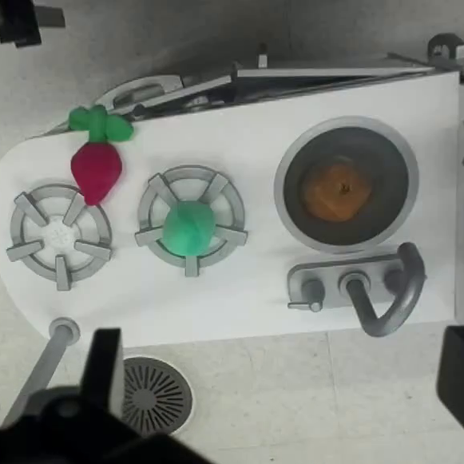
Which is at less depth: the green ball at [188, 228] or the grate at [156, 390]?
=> the green ball
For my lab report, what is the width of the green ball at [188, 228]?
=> Probably around 5.6 cm.
